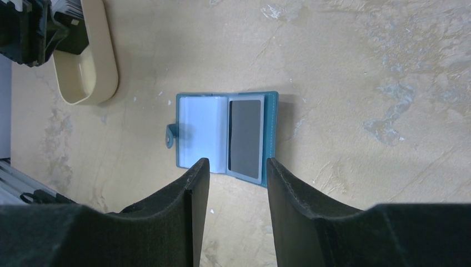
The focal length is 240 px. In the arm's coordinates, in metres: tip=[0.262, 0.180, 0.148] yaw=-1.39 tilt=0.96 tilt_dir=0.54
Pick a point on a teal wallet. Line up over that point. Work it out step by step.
Teal wallet: pixel (223, 130)
Spot straight below the gripper: (293, 148)
Gap right in the image ≈ -0.086 m
Gap up in the image ≈ 0.020 m
Image right, in the arm's axes = (cos(yaw), sin(yaw)) = (cos(-1.39), sin(-1.39)) = (0.180, -0.984)
Image up, in the arm's axes = (-sin(yaw), cos(yaw)) = (0.984, 0.180)
Move = gap right × image right + gap up × image up = -0.086 × (0.180, -0.984) + 0.020 × (0.984, 0.180) = (0.004, 0.088) m
Target = tip + move = (0.262, 0.180) + (0.004, 0.088) = (0.266, 0.268) m
Distance to move = √(0.004² + 0.088²) = 0.088 m
Already lined up (within 0.02 m)? 0.088 ≥ 0.02, so no
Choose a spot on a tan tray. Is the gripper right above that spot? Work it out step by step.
Tan tray: pixel (85, 70)
Spot straight below the gripper: (293, 148)
Gap right in the image ≈ -0.366 m
Gap up in the image ≈ 0.127 m
Image right, in the arm's axes = (cos(yaw), sin(yaw)) = (cos(-1.39), sin(-1.39)) = (0.180, -0.984)
Image up, in the arm's axes = (-sin(yaw), cos(yaw)) = (0.984, 0.180)
Move = gap right × image right + gap up × image up = -0.366 × (0.180, -0.984) + 0.127 × (0.984, 0.180) = (0.059, 0.383) m
Target = tip + move = (0.262, 0.180) + (0.059, 0.383) = (0.321, 0.563) m
Distance to move = √(0.059² + 0.383²) = 0.388 m
Lined up (within 0.02 m)? 0.388 ≥ 0.02, so no
